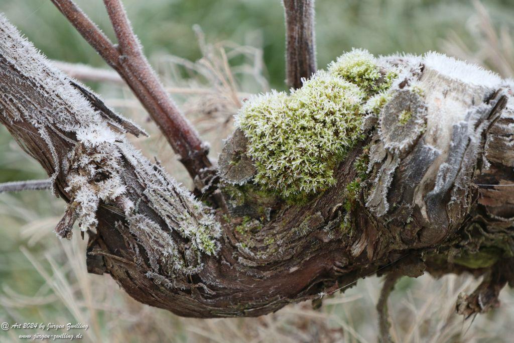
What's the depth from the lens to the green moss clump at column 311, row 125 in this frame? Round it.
24cm

